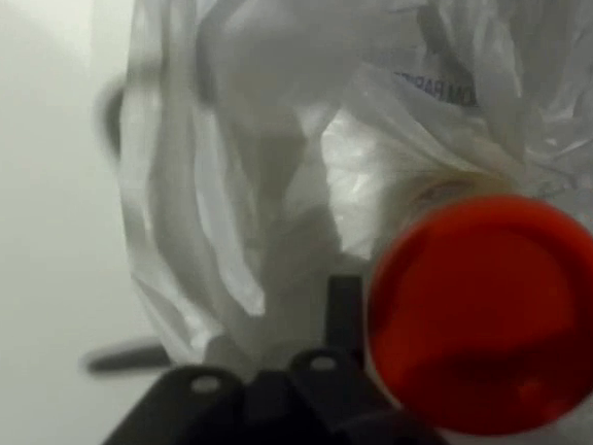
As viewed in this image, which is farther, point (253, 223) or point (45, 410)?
point (45, 410)

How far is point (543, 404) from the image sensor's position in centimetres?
15.3

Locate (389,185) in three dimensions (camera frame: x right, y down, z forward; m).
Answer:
(0.025, -0.010, 0.203)

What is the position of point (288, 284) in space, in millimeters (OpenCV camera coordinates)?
(-2, 17, 207)

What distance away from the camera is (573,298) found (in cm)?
15.2

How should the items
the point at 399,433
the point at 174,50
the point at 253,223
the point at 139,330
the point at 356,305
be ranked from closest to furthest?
1. the point at 399,433
2. the point at 356,305
3. the point at 174,50
4. the point at 253,223
5. the point at 139,330

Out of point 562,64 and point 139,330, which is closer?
point 562,64

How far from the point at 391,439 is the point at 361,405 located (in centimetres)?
1.4

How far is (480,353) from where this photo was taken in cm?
15.6

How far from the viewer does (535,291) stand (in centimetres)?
15.4

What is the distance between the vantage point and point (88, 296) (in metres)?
0.234

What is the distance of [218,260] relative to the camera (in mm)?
204

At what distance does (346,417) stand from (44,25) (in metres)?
0.150

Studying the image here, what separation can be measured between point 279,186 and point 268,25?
0.140ft

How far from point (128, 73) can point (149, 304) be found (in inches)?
2.55

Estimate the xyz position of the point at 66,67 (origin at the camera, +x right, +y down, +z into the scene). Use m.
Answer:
(-0.062, -0.042, 0.211)

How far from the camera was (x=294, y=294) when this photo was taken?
0.678ft

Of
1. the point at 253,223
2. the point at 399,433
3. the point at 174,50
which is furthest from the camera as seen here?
the point at 253,223

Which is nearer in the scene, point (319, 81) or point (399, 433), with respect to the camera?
point (399, 433)

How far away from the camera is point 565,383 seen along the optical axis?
0.501 ft

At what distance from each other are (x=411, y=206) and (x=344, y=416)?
0.340ft

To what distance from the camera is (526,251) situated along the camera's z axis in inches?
6.09
